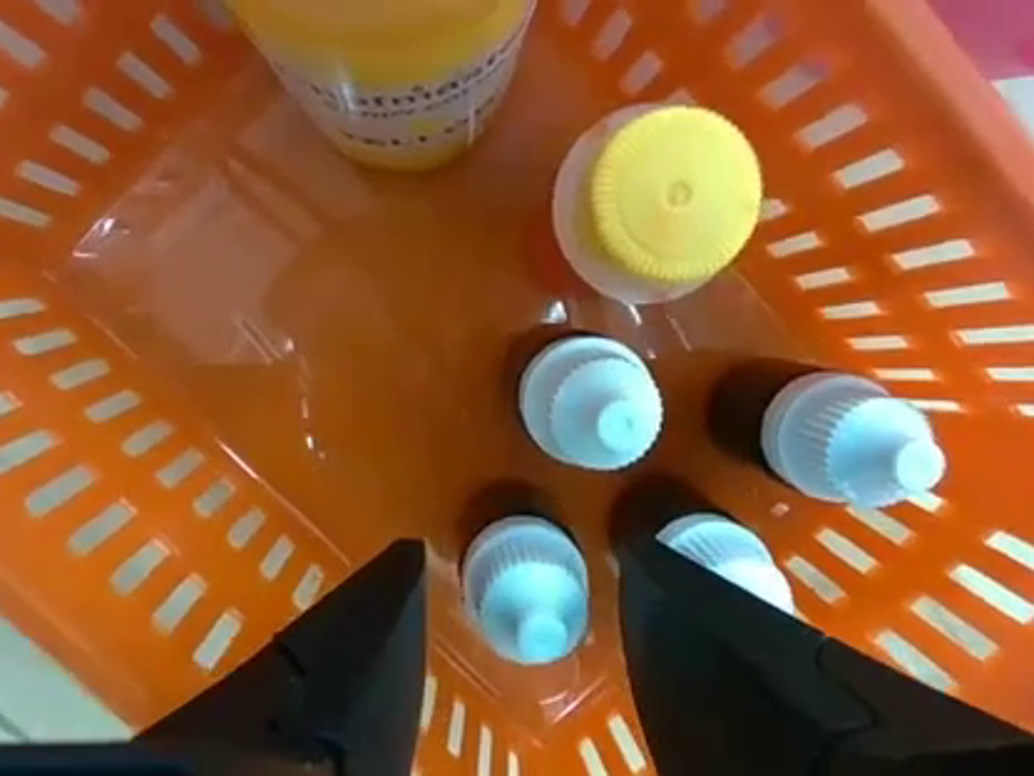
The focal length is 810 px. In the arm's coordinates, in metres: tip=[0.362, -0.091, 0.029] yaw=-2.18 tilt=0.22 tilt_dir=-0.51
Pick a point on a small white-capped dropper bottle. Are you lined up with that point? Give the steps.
Small white-capped dropper bottle: pixel (525, 593)
Where the gripper would land: (539, 582)
Offset right in the image ~ -0.003 m
Offset up in the image ~ 0.000 m
Image right, in the arm's axes = (cos(yaw), sin(yaw)) = (cos(-2.18), sin(-2.18)) = (-0.572, -0.820)
Image up, in the arm's axes = (-sin(yaw), cos(yaw)) = (0.820, -0.572)
Move = offset right * image right + offset up * image up = -0.003 * (-0.572, -0.820) + 0.000 * (0.820, -0.572) = (0.002, 0.002) m
Goal = tip + move = (0.362, -0.091) + (0.002, 0.002) = (0.364, -0.089) m
Length of the move = sqrt(0.002**2 + 0.002**2) = 0.003 m
Lined up (within 0.02 m)? 0.003 < 0.02, so yes
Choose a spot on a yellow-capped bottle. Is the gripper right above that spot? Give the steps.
Yellow-capped bottle: pixel (662, 197)
Where the gripper would land: (539, 582)
Offset right in the image ~ 0.008 m
Offset up in the image ~ 0.046 m
Image right, in the arm's axes = (cos(yaw), sin(yaw)) = (cos(-2.18), sin(-2.18)) = (-0.572, -0.820)
Image up, in the arm's axes = (-sin(yaw), cos(yaw)) = (0.820, -0.572)
Move = offset right * image right + offset up * image up = 0.008 * (-0.572, -0.820) + 0.046 * (0.820, -0.572) = (0.033, -0.033) m
Goal = tip + move = (0.362, -0.091) + (0.033, -0.033) = (0.395, -0.124) m
Length of the move = sqrt(0.033**2 + (-0.033)**2) = 0.047 m
Lined up (within 0.02 m)? 0.047 >= 0.02, so no
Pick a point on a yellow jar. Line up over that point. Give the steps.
Yellow jar: pixel (379, 63)
Where the gripper would land: (539, 582)
Offset right in the image ~ -0.017 m
Offset up in the image ~ 0.058 m
Image right, in the arm's axes = (cos(yaw), sin(yaw)) = (cos(-2.18), sin(-2.18)) = (-0.572, -0.820)
Image up, in the arm's axes = (-sin(yaw), cos(yaw)) = (0.820, -0.572)
Move = offset right * image right + offset up * image up = -0.017 * (-0.572, -0.820) + 0.058 * (0.820, -0.572) = (0.057, -0.019) m
Goal = tip + move = (0.362, -0.091) + (0.057, -0.019) = (0.419, -0.110) m
Length of the move = sqrt(0.057**2 + (-0.019)**2) = 0.060 m
Lined up before moving (within 0.02 m)? 0.060 >= 0.02, so no
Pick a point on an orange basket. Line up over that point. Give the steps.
Orange basket: pixel (45, 302)
Where the gripper would land: (539, 582)
Offset right in the image ~ -0.078 m
Offset up in the image ~ 0.038 m
Image right, in the arm's axes = (cos(yaw), sin(yaw)) = (cos(-2.18), sin(-2.18)) = (-0.572, -0.820)
Image up, in the arm's axes = (-sin(yaw), cos(yaw)) = (0.820, -0.572)
Move = offset right * image right + offset up * image up = -0.078 * (-0.572, -0.820) + 0.038 * (0.820, -0.572) = (0.076, 0.042) m
Goal = tip + move = (0.362, -0.091) + (0.076, 0.042) = (0.438, -0.049) m
Length of the move = sqrt(0.076**2 + 0.042**2) = 0.087 m
Lined up before moving (within 0.02 m)? 0.087 >= 0.02, so no
